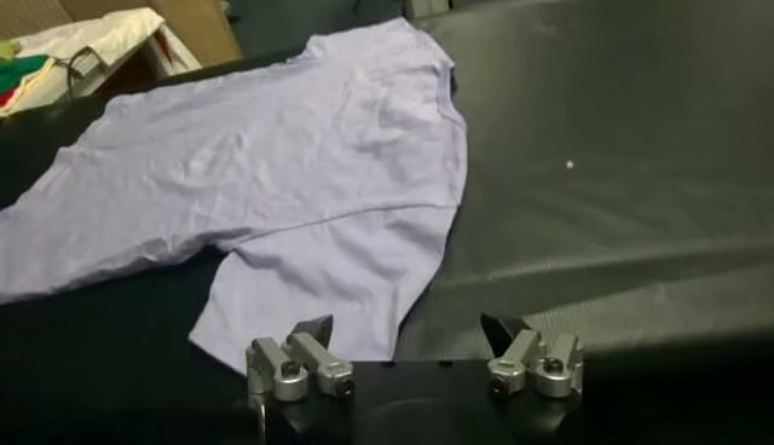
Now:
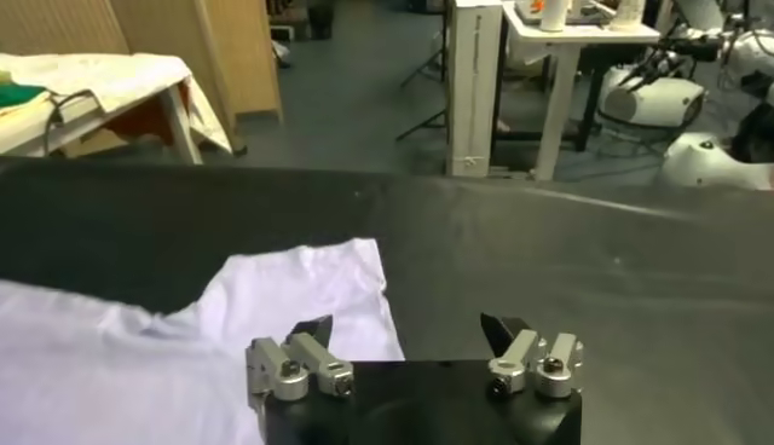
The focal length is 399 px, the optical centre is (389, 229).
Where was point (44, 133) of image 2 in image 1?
[68, 89]
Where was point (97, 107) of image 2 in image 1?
[99, 61]
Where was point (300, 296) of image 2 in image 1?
[344, 106]
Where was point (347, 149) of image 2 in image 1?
hidden
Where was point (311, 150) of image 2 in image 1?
hidden
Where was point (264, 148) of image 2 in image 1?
hidden
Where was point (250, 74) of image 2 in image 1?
[203, 30]
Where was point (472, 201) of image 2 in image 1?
[449, 28]
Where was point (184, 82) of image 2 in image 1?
[160, 31]
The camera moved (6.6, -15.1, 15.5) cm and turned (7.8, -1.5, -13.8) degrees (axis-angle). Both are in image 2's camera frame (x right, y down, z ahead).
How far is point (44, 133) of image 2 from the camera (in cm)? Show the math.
Same point in image 1: (68, 89)
Lens distortion: small
With the camera's turn undone = (68, 89) rotated by (-7.8, 1.5, 13.8) degrees = (133, 84)
Disparity in x = 133 - 44 = 89 px
Pixels from centre = 133 - 389 = -256 px
Depth = (focal length * move right - pixels from centre * move ahead) / disparity = (399 * 6.6 - (-256) * 15.5) / 89 = (2633.4 - (-3968)) / 89 = 6601.4 / 89 = 74.2 cm
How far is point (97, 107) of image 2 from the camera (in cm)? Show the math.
Same point in image 1: (99, 61)
Lens distortion: small
With the camera's turn undone = (99, 61) rotated by (-7.8, 1.5, 13.8) degrees = (168, 66)
Disparity in x = 168 - 97 = 71 px
Pixels from centre = 168 - 389 = -221 px
Depth = (focal length * move right - pixels from centre * move ahead) / disparity = (399 * 6.6 - (-221) * 15.5) / 71 = (2633.4 - (-3425.5)) / 71 = 6058.9 / 71 = 85.3 cm
